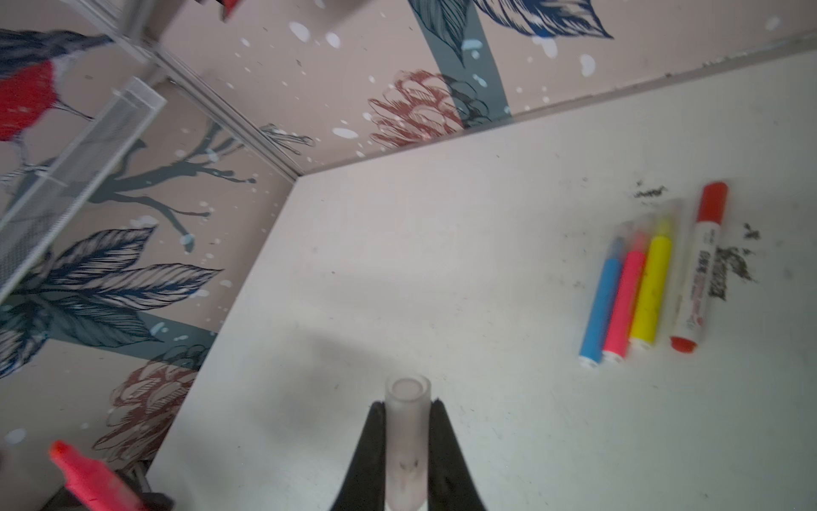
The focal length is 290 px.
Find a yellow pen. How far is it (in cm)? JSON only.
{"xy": [652, 288], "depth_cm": 24.6}
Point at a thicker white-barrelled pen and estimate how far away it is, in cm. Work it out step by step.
Pixel: (698, 274)
Edges: (682, 352), (717, 181)
Size in pixels = sqrt((717 - 682)^2 + (352 - 181)^2) = 175 px
Actual size ≈ 14.7 cm
Depth = focal length * actual size / size in pixels = 290 * 14.7 / 175 = 24.4 cm
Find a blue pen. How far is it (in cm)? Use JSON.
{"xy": [601, 305], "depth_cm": 26.3}
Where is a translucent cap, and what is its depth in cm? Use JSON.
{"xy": [407, 425], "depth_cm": 8.9}
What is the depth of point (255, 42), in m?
0.54
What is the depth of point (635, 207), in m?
0.29
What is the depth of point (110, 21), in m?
0.55
